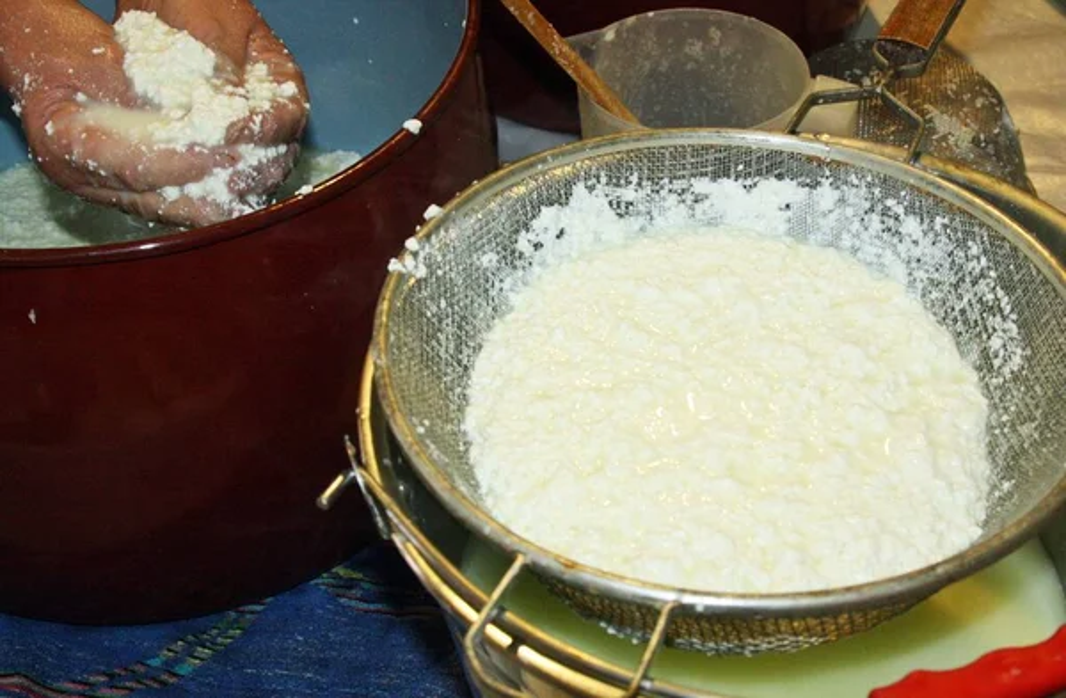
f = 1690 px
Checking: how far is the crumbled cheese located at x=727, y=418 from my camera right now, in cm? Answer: Somewhere near 66.3 cm.
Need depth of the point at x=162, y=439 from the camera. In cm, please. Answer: Looks like 71.1 cm.
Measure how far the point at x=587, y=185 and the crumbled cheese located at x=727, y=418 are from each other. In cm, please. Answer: approx 14.4 cm
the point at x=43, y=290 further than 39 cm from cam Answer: Yes.
